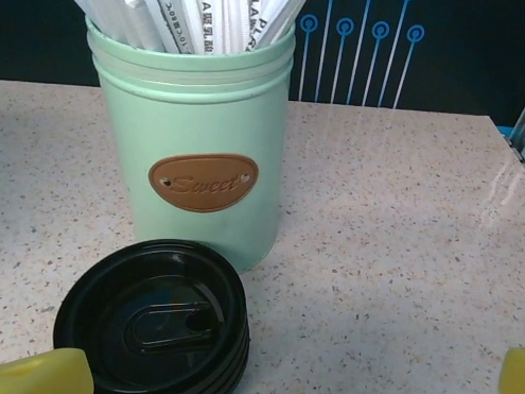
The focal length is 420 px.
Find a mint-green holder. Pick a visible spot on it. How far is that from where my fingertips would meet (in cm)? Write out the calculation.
Where the fingertips would meet: at (294, 370), depth: about 9.3 cm
Mint-green holder: at (174, 104), depth: about 19.2 cm
Ahead = object depth - fingertip depth = 19.2 - 9.3 = 9.9 cm
Right of the fingertips: about -5.4 cm
Down from the fingertips: about -8.6 cm
Total distance = sqrt(ahead^2 + right^2 + down^2) = sqrt(9.9^2 + (-5.4)^2 + (-8.6)^2) = 14.2 cm
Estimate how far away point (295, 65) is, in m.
0.446
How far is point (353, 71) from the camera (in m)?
0.452
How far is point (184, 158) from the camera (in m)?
0.212
